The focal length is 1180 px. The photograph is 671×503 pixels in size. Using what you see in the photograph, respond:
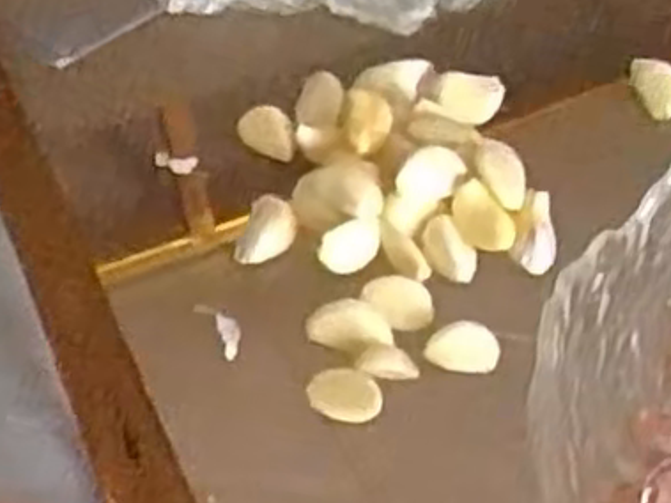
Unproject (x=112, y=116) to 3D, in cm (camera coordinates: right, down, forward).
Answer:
(-16.0, -9.8, 87.5)

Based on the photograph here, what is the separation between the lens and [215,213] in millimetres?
906

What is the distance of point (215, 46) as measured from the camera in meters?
0.823

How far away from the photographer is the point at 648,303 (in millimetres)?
360

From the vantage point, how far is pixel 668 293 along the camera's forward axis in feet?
1.180

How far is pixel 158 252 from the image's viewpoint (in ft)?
3.068

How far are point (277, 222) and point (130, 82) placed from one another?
0.462 meters

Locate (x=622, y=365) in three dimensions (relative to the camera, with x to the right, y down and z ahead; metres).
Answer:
(0.086, 0.034, 0.349)

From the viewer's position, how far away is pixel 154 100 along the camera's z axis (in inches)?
33.90

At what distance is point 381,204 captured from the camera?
410 millimetres

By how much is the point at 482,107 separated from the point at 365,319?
4.32 inches

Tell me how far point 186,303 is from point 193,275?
3.0 cm

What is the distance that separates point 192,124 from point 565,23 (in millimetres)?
293

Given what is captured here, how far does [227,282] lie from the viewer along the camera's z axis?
938mm

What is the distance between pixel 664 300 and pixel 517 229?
0.060 m

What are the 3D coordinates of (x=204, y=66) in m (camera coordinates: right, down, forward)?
(-0.090, -0.128, 0.834)

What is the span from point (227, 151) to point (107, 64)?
103 millimetres

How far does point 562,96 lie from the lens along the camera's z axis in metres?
0.977
